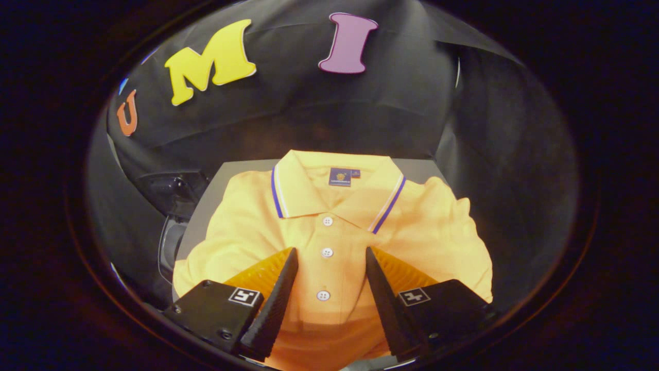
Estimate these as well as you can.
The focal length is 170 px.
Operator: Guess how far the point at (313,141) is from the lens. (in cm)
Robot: 58.4 cm.
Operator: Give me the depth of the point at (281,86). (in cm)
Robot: 38.9 cm.
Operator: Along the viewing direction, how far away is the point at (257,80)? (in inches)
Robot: 13.9 in.
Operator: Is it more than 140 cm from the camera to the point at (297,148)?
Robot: No.
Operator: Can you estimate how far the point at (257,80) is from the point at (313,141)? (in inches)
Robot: 13.0 in.
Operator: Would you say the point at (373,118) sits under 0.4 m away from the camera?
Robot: No.
